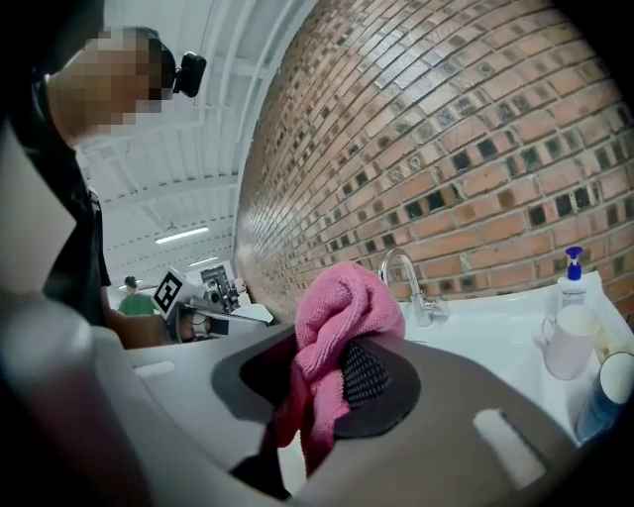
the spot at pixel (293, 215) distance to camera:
0.947m.
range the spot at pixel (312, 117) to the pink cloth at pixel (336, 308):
0.845m.
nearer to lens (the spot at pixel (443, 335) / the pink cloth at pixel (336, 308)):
The pink cloth at pixel (336, 308).
